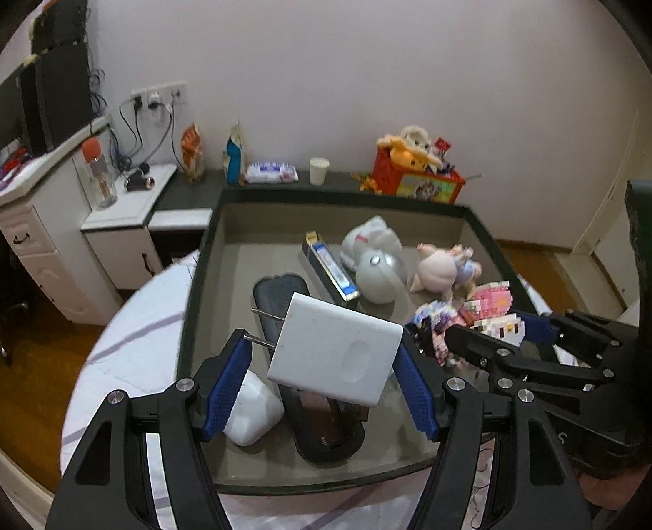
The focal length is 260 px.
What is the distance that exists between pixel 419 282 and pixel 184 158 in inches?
36.09

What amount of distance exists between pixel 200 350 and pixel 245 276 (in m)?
0.090

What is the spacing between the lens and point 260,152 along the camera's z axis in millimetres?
947

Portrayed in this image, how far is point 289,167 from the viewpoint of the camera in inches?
38.49

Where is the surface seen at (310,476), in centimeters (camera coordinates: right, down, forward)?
(-0.9, 13.5, 12.2)

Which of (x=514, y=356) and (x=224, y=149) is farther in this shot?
(x=224, y=149)

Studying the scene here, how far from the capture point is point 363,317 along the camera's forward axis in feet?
0.335

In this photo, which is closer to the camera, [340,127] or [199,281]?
[199,281]

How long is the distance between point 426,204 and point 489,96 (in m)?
1.107

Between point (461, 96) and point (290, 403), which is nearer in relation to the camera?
point (290, 403)

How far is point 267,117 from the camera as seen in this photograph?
0.844m

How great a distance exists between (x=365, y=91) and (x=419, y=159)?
13.68 inches

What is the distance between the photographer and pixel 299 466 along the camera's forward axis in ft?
0.415

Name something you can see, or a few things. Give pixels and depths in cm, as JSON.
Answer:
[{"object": "small white earbud-type case", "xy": [253, 413], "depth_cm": 13.0}, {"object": "black elongated case", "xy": [283, 288], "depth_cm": 20.6}, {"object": "white charger plug", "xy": [337, 351], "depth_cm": 9.8}]

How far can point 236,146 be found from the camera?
2.504ft

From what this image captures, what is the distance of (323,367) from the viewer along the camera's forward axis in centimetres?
9.6

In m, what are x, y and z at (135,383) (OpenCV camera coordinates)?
(-0.142, 0.089, 0.138)

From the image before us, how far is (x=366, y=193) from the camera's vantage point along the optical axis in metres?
0.249
